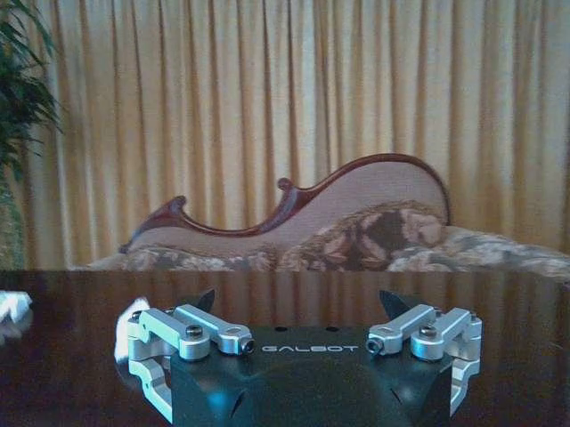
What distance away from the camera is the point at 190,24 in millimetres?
2260

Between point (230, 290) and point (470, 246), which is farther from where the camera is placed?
point (470, 246)

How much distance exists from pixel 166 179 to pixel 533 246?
207.4cm

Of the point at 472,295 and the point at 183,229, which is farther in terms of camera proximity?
the point at 183,229

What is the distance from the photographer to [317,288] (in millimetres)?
494

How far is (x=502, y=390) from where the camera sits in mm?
259

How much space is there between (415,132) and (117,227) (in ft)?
6.98

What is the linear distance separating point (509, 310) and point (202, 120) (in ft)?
7.17

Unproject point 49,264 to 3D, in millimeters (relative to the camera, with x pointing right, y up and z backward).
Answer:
(-1661, -351, -2475)

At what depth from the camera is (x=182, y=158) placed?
2347 mm

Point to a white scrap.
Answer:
(13,307)

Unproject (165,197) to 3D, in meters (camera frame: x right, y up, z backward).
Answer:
(-0.795, 0.123, -2.388)

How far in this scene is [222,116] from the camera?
2.29 meters

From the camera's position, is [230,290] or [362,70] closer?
[230,290]

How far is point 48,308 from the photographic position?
1.476 feet

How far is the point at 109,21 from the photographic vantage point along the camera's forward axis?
2304mm

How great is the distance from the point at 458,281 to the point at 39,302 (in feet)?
1.97

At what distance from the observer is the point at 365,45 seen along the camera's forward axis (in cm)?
219.5
